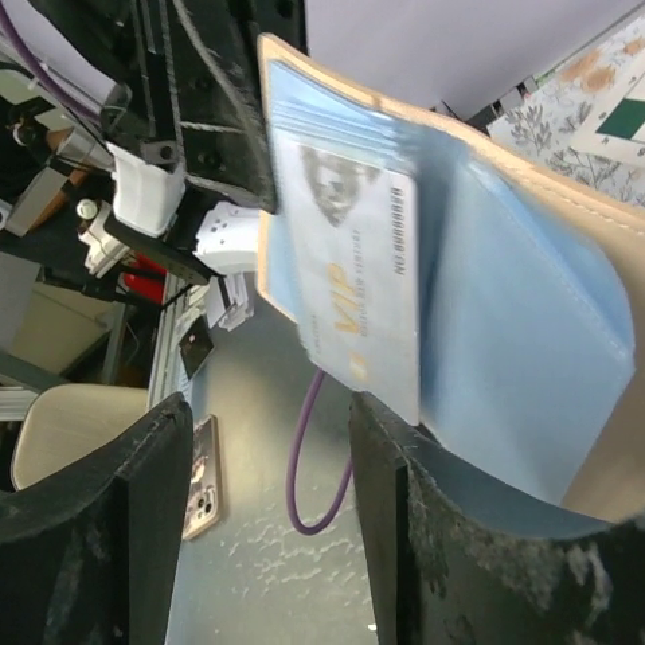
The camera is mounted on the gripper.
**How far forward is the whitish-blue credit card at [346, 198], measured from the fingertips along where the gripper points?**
46 millimeters.

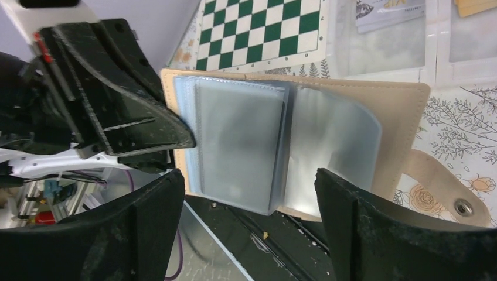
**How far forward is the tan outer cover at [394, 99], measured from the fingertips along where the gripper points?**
22 millimeters.

